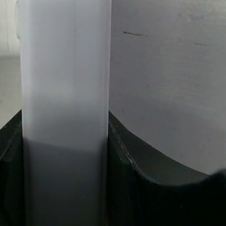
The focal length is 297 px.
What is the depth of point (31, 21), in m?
0.094
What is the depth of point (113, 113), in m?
0.171
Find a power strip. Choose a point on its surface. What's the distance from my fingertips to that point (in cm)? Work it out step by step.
Where the fingertips would meet: pixel (66, 114), depth: about 14.9 cm
Power strip: pixel (64, 44), depth: about 9.5 cm
Forward = object depth - fingertip depth = 9.5 - 14.9 = -5.4 cm
Right of the fingertips: about 0.0 cm
Down from the fingertips: about -2.9 cm
Distance = sqrt(forward^2 + right^2 + down^2) = sqrt((-5.4)^2 + 0.0^2 + (-2.9)^2) = 6.1 cm
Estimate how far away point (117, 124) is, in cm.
11.8
